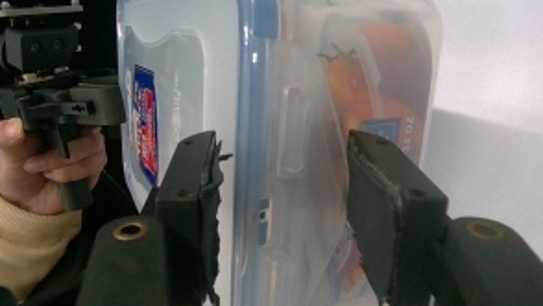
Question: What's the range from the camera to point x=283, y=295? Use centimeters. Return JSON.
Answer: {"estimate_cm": 11.1}

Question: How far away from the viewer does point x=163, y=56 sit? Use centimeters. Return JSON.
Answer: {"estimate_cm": 18.7}

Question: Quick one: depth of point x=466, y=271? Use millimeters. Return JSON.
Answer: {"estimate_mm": 66}

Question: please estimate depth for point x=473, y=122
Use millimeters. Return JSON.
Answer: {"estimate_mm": 162}

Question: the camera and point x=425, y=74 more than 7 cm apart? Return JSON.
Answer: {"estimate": true}

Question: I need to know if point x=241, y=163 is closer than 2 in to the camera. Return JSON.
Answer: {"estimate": false}

